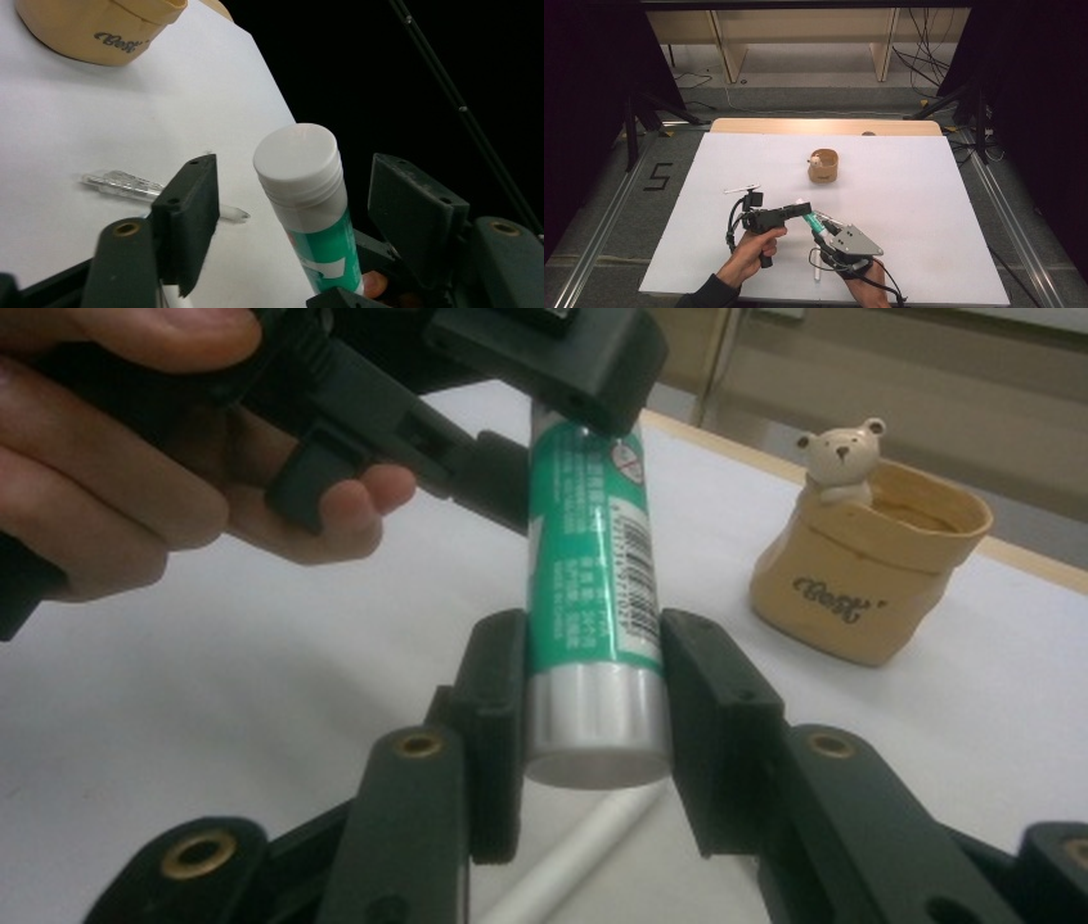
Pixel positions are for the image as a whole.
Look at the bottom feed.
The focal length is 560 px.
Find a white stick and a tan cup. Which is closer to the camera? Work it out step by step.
White stick: at (578, 853), depth ~ 17.5 cm
Tan cup: at (871, 566), depth ~ 24.1 cm
Compare the depths: 17.5 < 24.1
Closer: white stick
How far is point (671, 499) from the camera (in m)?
0.399
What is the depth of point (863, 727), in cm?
24.2
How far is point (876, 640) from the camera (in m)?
0.259
